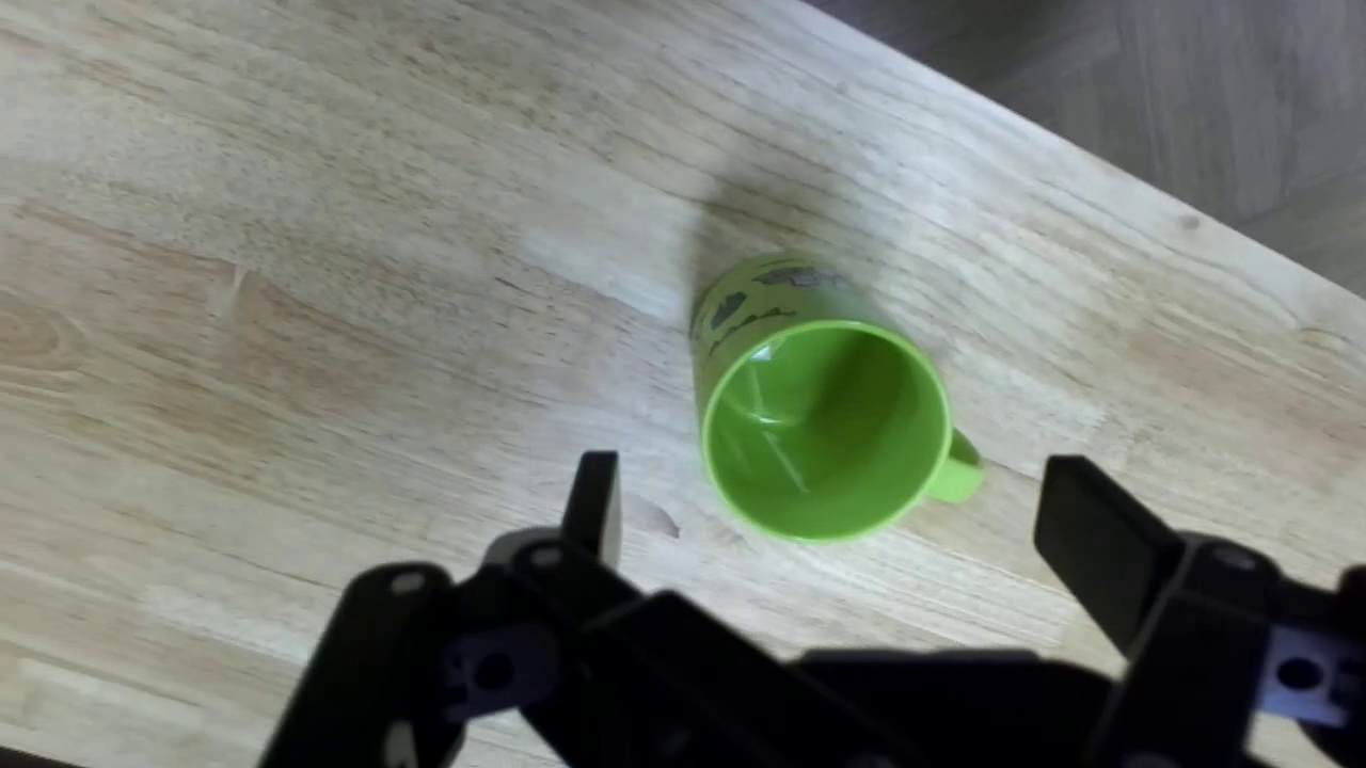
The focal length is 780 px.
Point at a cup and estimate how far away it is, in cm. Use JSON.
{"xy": [832, 441], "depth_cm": 33.4}
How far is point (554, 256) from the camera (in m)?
0.332
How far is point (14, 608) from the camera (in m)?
0.394
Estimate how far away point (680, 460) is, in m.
0.373
